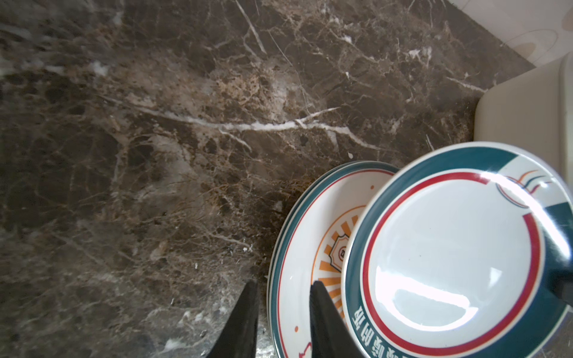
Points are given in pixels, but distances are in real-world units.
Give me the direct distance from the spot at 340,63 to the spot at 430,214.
Around 143 millimetres.

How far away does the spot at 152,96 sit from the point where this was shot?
It's about 129 millimetres away.

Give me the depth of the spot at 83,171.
Approximately 114 millimetres.

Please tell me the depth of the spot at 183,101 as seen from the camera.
Around 136 millimetres.

